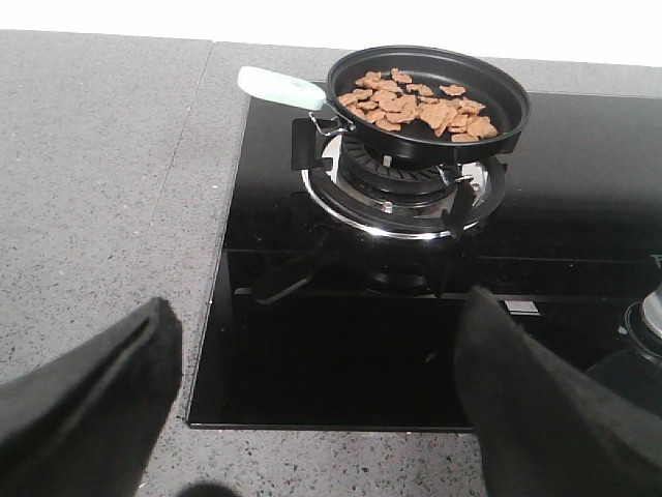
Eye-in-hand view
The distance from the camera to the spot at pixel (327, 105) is 39 cm.
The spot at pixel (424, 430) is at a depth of 30 cm.
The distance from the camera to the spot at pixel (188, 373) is 31 cm.
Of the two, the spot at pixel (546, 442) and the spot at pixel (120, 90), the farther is the spot at pixel (120, 90).
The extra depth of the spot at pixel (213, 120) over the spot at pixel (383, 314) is 17 cm.
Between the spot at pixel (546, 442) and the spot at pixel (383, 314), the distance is 27 cm.
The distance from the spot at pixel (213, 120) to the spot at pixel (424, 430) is 37 cm.
